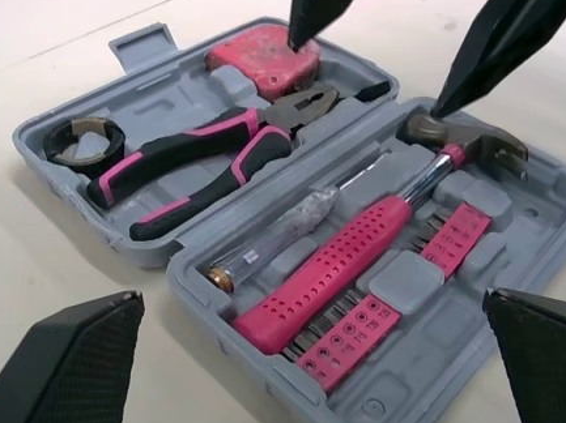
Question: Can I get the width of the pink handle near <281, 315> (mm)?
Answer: 19 mm

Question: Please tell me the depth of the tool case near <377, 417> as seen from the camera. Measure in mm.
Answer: It's 184 mm away.

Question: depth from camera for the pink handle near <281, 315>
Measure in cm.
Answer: The depth is 19.9 cm.

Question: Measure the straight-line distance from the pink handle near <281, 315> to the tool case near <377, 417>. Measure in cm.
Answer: Looks like 5.1 cm.

